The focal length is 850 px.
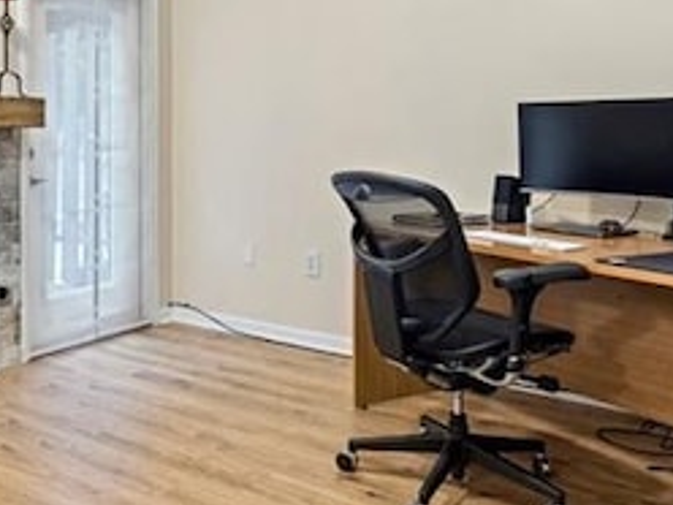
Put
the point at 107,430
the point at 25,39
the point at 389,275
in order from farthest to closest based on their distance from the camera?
the point at 25,39 > the point at 107,430 > the point at 389,275

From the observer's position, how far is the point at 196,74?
15.7 ft

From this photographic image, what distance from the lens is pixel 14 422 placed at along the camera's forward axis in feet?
10.7

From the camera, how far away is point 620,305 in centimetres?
343

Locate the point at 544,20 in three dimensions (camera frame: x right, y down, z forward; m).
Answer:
(0.87, -1.01, 3.76)

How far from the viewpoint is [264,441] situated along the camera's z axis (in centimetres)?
323

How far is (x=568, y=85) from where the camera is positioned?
374cm

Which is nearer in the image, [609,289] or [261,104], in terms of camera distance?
[609,289]

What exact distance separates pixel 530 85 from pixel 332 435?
1721mm

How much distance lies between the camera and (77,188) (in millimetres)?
4413

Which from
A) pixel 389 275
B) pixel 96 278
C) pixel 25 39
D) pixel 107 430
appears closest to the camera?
pixel 389 275

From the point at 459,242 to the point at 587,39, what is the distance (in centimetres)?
153

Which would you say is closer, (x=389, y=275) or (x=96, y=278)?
(x=389, y=275)

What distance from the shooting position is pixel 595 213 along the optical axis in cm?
377

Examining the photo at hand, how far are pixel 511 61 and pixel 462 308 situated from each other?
5.22 ft

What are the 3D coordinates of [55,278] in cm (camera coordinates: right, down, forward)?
(-148, 14, 432)

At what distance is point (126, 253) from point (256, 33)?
1452mm

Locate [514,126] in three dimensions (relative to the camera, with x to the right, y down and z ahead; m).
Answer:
(0.76, -0.57, 3.88)

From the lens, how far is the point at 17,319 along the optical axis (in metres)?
3.98

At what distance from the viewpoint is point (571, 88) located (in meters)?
3.74

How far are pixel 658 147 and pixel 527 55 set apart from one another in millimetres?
757

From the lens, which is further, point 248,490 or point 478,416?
point 478,416

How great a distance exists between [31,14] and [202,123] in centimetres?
124
